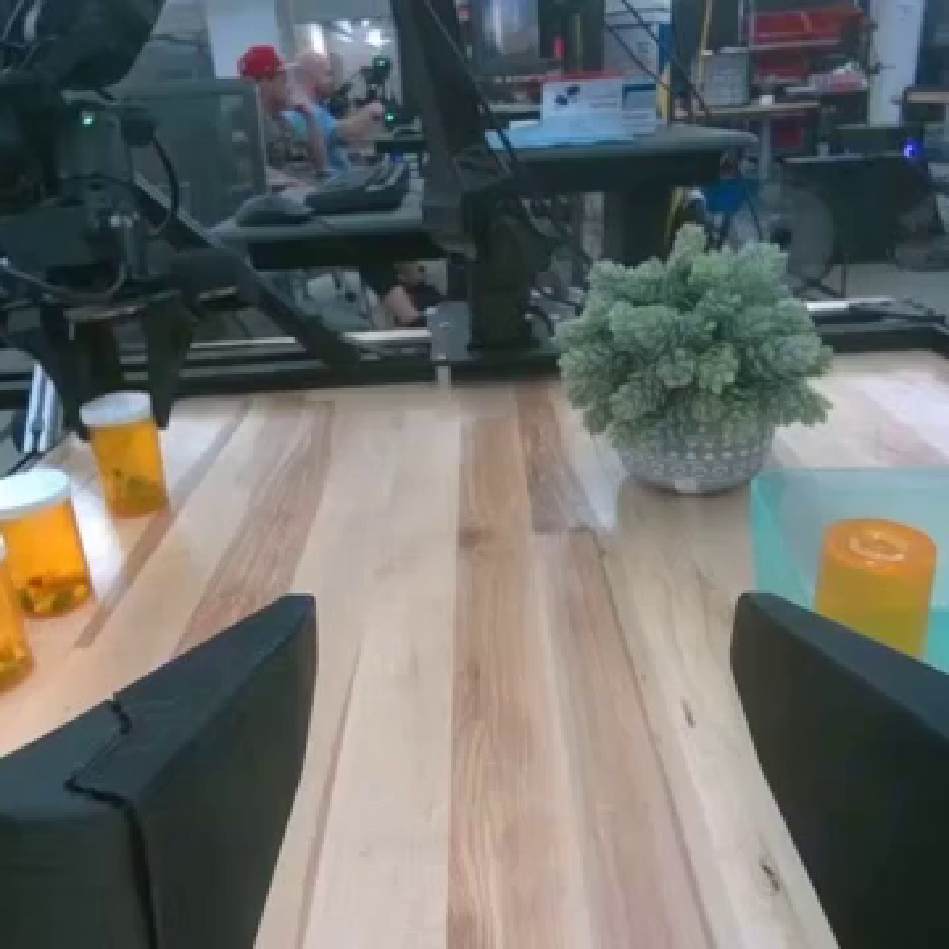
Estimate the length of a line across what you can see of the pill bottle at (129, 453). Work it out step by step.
True span ≈ 4.1 cm
Edge pixels: (95, 464), (158, 444)
Span in pixels = √((158 − 95)² + (464 − 444)²) = 66 px
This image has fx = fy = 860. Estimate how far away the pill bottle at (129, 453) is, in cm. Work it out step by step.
Distance from the camera = focal length × true span / span in pixels = 860 × 4.1 / 66 = 53.4 cm
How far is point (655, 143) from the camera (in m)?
1.175
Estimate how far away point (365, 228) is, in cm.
118.6
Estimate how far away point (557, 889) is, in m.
0.273
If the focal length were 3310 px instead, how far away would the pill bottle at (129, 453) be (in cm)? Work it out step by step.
Distance from the camera = focal length × true span / span in pixels = 3310 × 4.1 / 66 = 205.6 cm
